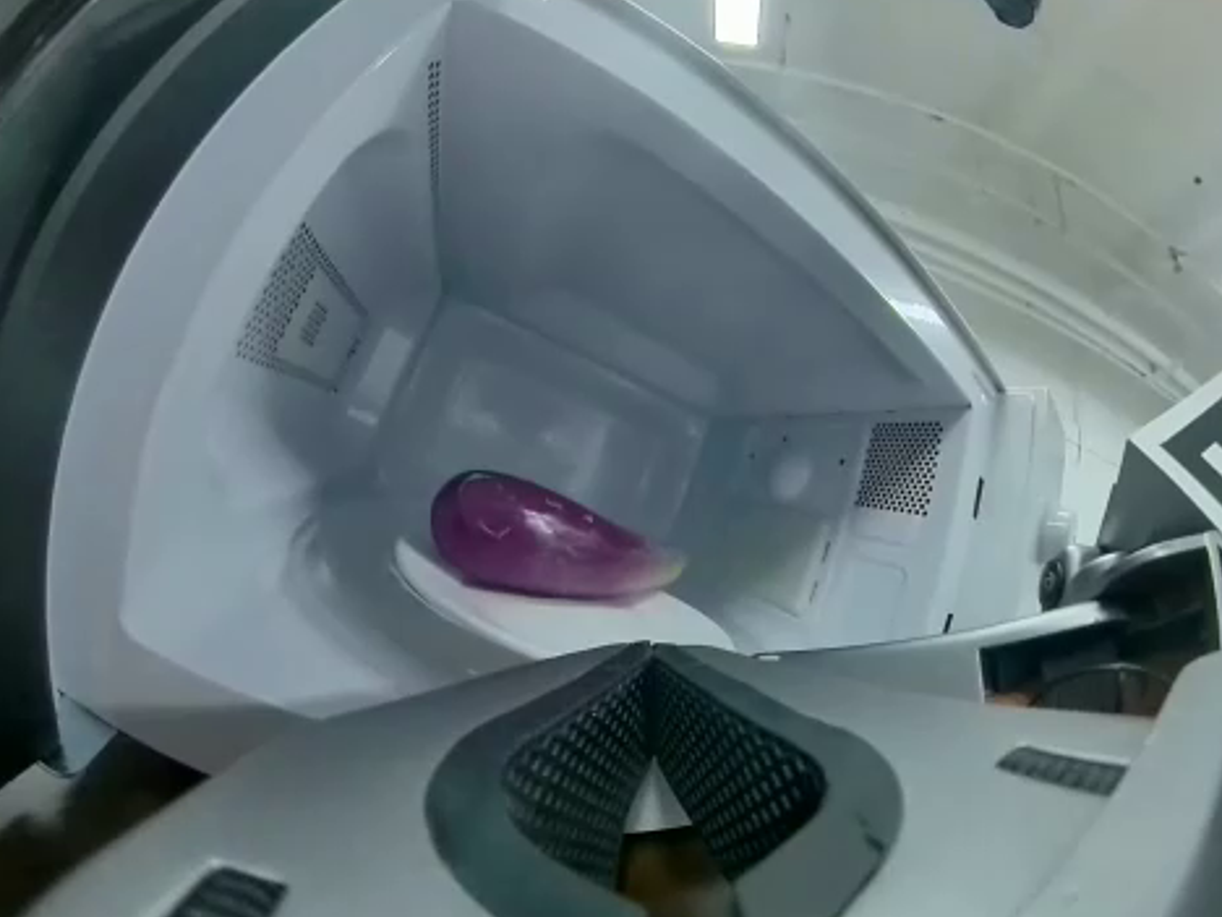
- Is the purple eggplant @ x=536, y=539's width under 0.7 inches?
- No.
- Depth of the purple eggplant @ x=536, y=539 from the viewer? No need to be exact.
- 6 inches.
